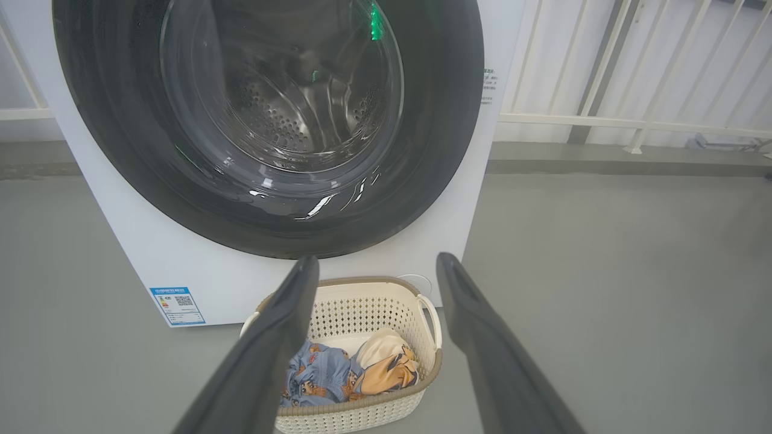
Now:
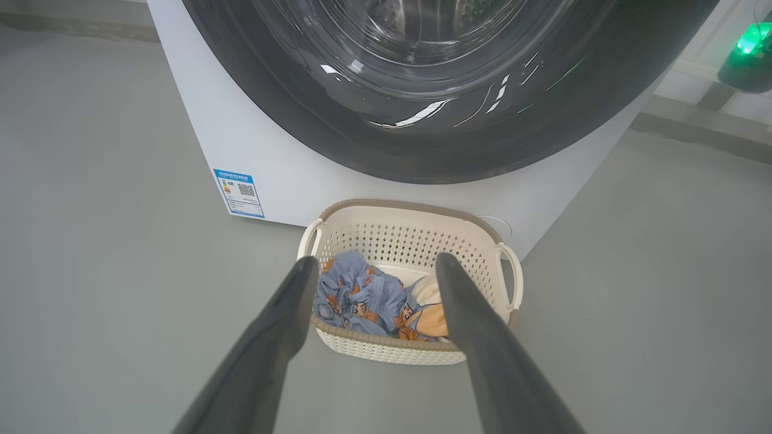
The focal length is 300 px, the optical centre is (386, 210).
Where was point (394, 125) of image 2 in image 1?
[307, 216]
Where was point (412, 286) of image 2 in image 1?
[357, 352]
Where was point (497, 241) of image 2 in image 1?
[416, 294]
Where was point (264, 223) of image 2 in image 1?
[206, 328]
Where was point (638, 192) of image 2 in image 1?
[535, 223]
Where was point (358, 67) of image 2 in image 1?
[269, 183]
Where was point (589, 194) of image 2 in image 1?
[496, 234]
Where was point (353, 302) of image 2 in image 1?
[300, 382]
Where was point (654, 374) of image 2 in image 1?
[580, 375]
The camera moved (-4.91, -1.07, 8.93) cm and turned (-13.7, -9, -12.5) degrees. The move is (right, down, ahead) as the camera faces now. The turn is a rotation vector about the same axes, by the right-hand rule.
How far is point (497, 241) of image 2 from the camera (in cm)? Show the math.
Match in image 1: (416, 294)
Lens distortion: small
Without the rotation = (416, 294) rotated by (13.7, 9, 12.5) degrees = (451, 231)
Parallax in x = 451 - 497 = -46 px
Pixels from centre = 451 - 386 = 65 px
Depth = (focal length × move right - pixels from centre × move ahead) / parallax = (300 × (-4.91) - 65 × 8.93) / (-46) = (-1473 - 580.45) / (-46) = -2053.45 / (-46) = 44.6 cm
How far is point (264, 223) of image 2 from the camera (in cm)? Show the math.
Match in image 1: (206, 328)
Lens distortion: small
Without the rotation = (206, 328) rotated by (13.7, 9, 12.5) degrees = (260, 214)
Parallax in y = 214 - 223 = -9 px, too small to triangulate
Depth by eye ≈ 57.8 cm
